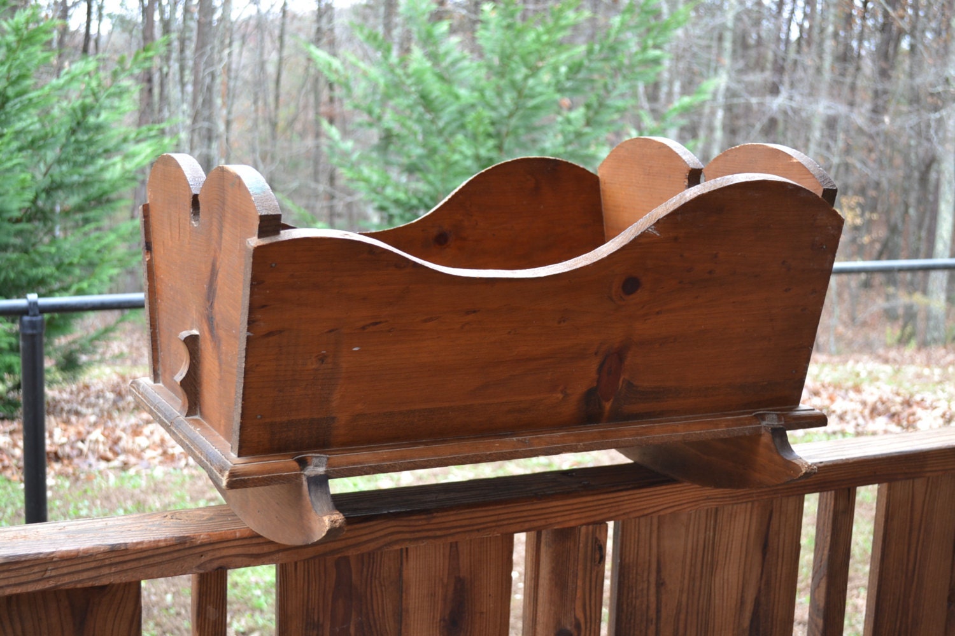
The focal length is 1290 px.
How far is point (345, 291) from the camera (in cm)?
123.2
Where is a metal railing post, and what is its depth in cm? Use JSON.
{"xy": [34, 412], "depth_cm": 250.0}
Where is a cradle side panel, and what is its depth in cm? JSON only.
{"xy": [540, 330], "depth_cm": 135.3}
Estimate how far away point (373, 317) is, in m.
1.258
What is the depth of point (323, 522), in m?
1.226
